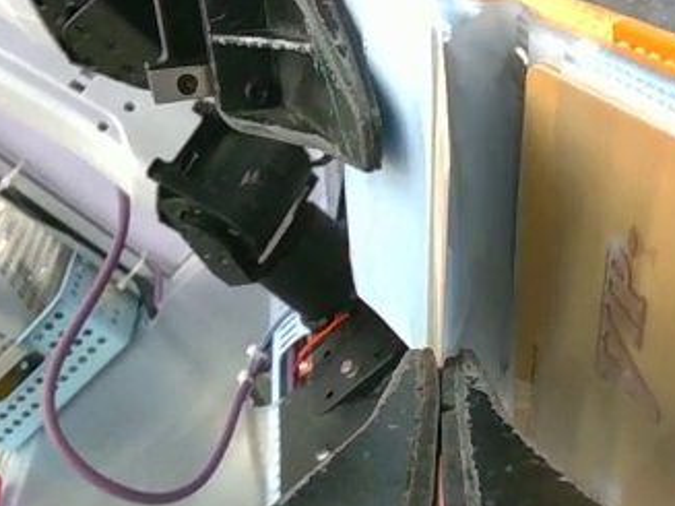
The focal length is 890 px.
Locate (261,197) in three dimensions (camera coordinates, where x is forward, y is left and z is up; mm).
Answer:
(522, 42, 32)

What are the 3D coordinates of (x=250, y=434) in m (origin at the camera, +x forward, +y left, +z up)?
(0.593, 0.054, -0.119)

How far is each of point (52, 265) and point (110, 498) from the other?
0.285m

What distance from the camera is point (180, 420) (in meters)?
0.689

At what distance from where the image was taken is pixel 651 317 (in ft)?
0.441

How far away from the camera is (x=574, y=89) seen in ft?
0.447

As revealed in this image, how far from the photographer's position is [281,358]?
61.9cm

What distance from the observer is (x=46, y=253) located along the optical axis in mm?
901

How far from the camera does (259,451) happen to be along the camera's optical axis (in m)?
0.573

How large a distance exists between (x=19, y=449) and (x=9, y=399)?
6.2 centimetres

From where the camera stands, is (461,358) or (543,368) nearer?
(461,358)

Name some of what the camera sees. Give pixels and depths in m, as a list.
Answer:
- tan card (634, 314): 0.138 m

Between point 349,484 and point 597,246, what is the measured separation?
72 mm

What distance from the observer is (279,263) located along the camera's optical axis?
1.817 feet

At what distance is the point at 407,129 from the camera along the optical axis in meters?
0.185

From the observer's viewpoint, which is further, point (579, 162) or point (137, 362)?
point (137, 362)

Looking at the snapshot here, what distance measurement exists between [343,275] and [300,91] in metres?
0.345

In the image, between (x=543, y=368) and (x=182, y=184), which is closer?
(x=543, y=368)
